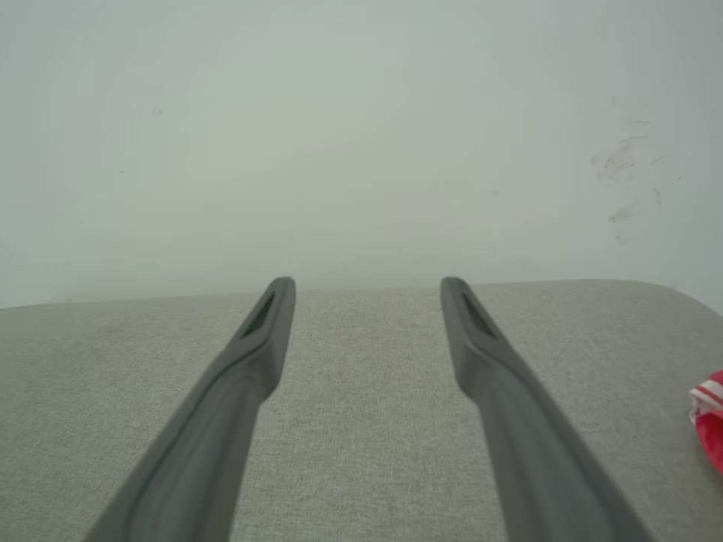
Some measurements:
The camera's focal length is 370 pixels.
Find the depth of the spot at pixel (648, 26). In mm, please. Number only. 481
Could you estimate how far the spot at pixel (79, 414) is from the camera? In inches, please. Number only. 12.2
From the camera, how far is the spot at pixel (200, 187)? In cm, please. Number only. 65.2
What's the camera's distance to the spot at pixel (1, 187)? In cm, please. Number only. 69.6
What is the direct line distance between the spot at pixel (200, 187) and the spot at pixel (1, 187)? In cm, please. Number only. 42.3
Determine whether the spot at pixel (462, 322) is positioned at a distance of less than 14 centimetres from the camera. yes
